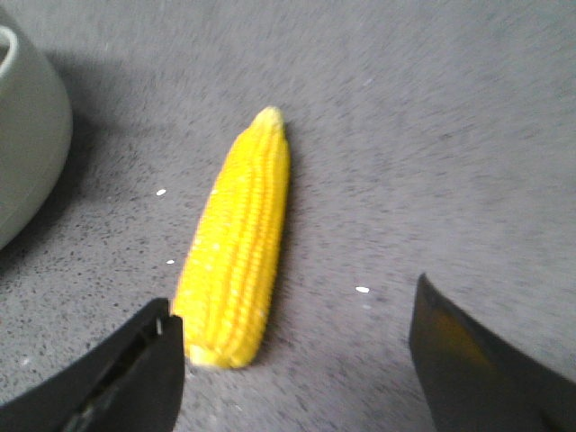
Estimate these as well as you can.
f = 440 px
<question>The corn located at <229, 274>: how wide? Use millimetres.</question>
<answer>I'd put it at 50 mm.</answer>
